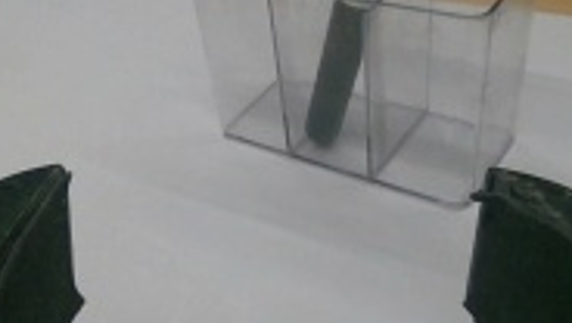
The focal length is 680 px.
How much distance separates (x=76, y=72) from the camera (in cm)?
40.4

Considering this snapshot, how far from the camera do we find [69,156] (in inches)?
13.33

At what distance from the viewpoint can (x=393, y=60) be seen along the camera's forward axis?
25.1 cm

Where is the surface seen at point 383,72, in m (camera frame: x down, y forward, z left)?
(-0.032, 0.257, -0.036)

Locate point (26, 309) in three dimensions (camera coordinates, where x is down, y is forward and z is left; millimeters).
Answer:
(18, 80, 32)

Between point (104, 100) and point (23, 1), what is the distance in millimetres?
176

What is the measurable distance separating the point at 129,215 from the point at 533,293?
23.3 cm

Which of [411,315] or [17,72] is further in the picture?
[17,72]

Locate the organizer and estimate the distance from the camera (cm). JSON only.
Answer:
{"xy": [371, 45], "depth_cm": 25.2}

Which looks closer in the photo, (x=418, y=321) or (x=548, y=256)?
(x=548, y=256)

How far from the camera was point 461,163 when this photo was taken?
0.867 feet

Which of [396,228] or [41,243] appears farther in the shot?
[396,228]

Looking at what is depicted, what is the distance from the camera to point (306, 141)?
304 mm

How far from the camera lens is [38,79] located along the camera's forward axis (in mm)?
405

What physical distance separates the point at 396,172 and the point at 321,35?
66mm

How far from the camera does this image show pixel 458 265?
25.8 centimetres

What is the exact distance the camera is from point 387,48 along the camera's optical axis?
25.0cm
